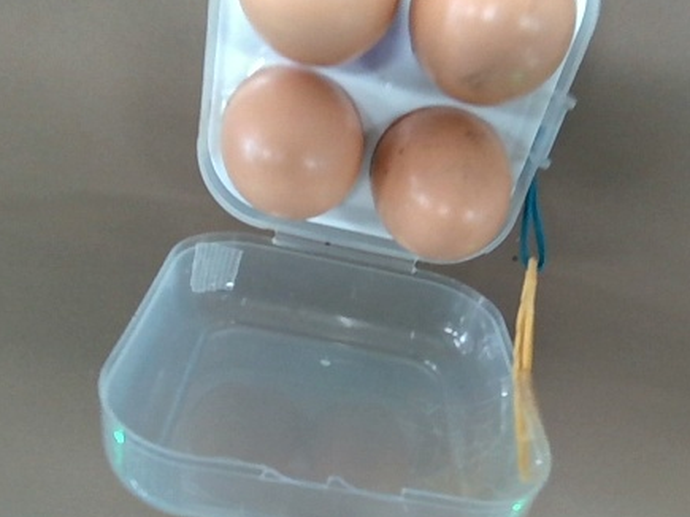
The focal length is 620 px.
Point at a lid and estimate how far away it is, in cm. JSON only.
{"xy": [329, 402], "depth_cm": 20.5}
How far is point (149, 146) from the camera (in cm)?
21.7
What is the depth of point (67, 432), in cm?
30.2
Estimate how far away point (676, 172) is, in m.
0.223
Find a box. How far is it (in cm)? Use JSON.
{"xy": [398, 99], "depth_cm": 17.8}
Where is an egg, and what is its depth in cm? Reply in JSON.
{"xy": [441, 183], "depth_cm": 17.5}
